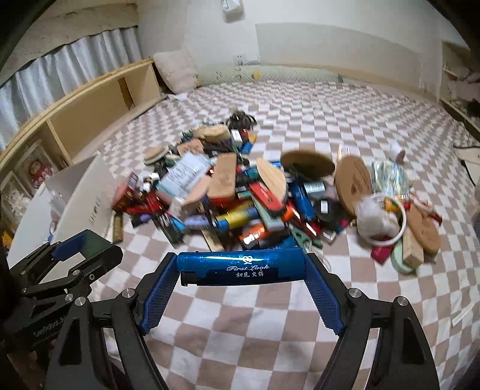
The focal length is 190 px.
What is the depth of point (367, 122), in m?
0.466
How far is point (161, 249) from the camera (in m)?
0.275
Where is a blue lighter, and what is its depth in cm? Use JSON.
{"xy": [240, 265], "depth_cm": 10.1}
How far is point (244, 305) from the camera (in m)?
0.199
